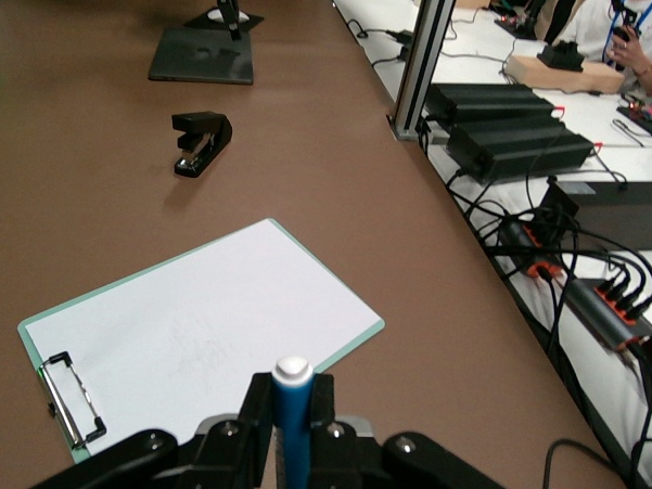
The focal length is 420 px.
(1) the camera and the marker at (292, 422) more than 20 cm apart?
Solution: Nope.
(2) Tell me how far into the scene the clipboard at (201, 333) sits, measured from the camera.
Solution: 42.9 cm.
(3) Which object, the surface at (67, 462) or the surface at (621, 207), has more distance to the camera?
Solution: The surface at (621, 207).
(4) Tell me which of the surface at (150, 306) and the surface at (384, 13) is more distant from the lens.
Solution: The surface at (384, 13).
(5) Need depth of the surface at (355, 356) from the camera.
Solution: 43.6 cm.
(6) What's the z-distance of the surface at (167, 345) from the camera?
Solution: 41.3 cm.
